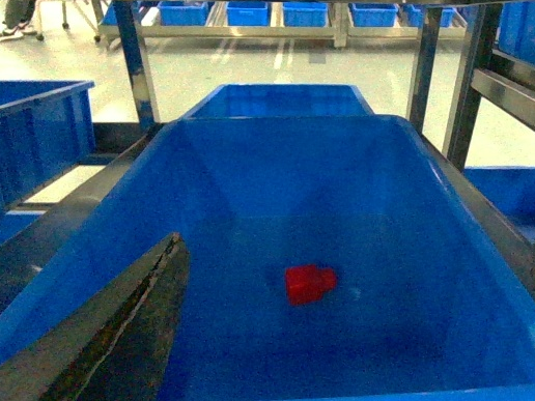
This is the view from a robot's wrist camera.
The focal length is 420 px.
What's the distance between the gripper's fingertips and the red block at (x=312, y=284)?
It measures 15.9 inches.
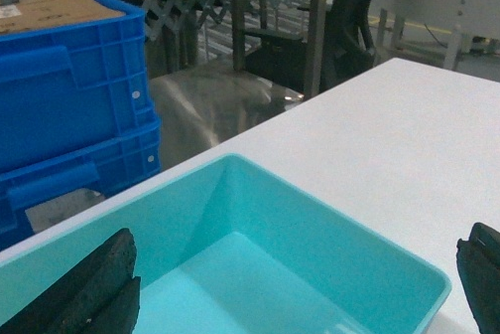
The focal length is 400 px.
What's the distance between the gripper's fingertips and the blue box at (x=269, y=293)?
It measures 12.0 inches.
